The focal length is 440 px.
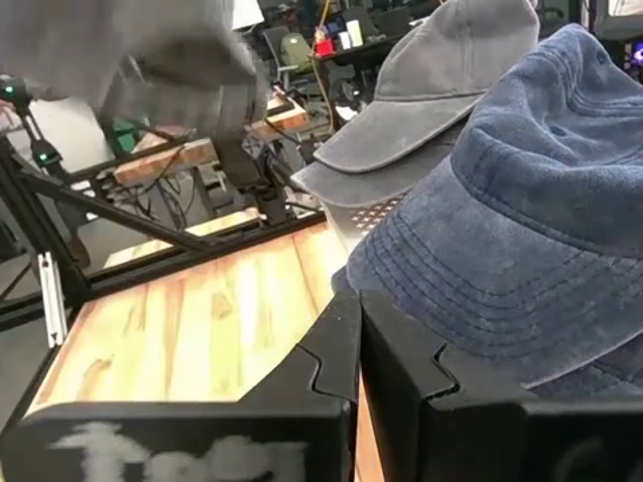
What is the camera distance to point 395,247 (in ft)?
0.696

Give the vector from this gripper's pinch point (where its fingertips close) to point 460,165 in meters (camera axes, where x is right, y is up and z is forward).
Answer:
(0.056, 0.055, 0.103)

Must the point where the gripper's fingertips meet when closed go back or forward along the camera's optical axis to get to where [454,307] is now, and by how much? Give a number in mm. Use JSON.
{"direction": "forward", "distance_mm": 77}

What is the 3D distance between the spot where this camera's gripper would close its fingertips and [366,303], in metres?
0.014

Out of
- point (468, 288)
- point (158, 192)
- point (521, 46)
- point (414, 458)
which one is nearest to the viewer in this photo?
point (414, 458)

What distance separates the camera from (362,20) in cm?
381.2

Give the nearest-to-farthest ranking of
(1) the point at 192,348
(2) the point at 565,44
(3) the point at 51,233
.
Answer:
(2) the point at 565,44 → (1) the point at 192,348 → (3) the point at 51,233

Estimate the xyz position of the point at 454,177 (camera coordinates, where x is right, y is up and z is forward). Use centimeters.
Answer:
(6.6, 3.1, 21.4)

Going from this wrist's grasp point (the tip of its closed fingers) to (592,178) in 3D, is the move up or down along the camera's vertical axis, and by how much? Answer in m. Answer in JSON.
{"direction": "up", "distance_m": 0.042}

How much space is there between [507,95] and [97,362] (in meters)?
0.598

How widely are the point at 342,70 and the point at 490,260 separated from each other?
13.436 feet

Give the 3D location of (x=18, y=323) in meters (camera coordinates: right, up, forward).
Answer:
(-0.534, -0.145, 0.763)

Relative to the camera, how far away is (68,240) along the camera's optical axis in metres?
0.744

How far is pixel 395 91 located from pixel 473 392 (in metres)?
0.316

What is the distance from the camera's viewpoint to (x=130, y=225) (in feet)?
2.415

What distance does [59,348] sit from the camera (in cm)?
65.4

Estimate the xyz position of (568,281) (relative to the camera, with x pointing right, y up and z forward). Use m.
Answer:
(0.101, -0.017, 0.175)

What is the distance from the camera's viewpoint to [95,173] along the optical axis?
183.1cm

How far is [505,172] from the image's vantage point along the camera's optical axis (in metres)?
0.186

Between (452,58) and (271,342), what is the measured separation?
36.8cm

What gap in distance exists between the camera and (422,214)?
21.4cm

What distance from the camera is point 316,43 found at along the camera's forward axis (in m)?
3.794

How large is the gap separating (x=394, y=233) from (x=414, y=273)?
0.090ft

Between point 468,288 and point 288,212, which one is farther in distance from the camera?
point 288,212

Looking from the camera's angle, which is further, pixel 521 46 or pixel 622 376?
pixel 521 46

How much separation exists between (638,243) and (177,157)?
1791 millimetres

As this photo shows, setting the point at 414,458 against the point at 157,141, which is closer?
the point at 414,458
